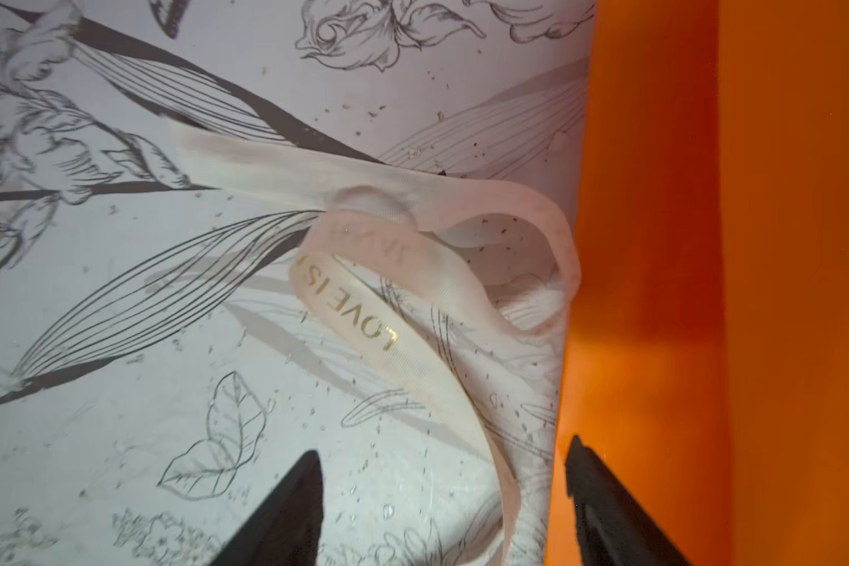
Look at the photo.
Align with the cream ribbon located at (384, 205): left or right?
Left
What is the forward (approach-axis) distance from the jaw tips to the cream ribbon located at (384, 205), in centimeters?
10.3 cm
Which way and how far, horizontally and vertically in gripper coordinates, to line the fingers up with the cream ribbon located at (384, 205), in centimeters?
2.5 cm left, then 2.7 cm up
